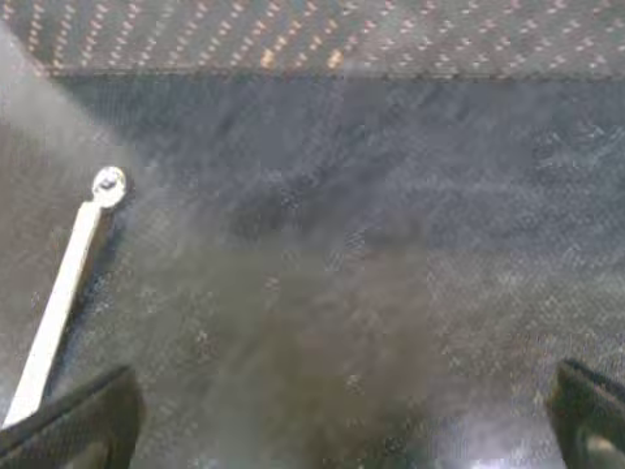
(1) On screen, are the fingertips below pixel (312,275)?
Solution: Yes.
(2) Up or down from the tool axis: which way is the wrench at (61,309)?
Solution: Move the gripper down.
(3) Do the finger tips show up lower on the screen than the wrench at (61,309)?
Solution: Yes.
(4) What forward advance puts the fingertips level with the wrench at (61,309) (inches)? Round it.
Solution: Roughly 5 in ahead of the tips.
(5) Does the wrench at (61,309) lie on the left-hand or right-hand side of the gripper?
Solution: It's left for the wrench at (61,309).
